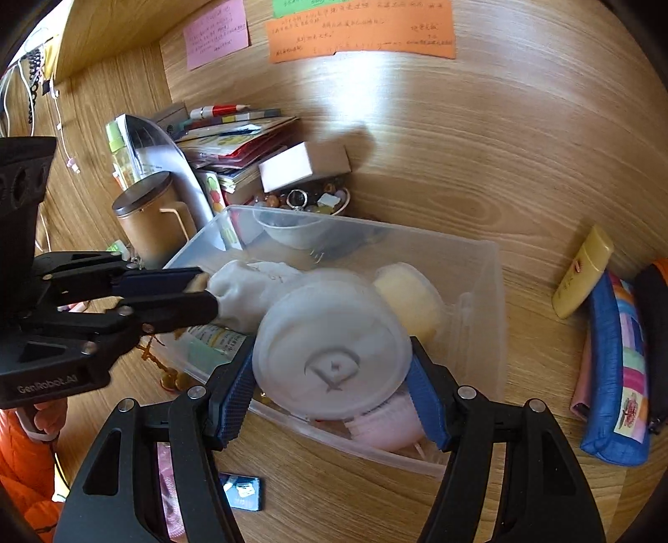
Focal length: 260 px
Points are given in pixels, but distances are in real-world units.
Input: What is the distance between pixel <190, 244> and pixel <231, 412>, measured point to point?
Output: The estimated distance from pixel <231, 412> to pixel <190, 244> is 7.3 in.
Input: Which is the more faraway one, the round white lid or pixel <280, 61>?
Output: Between the round white lid and pixel <280, 61>, the more distant from the lens is pixel <280, 61>.
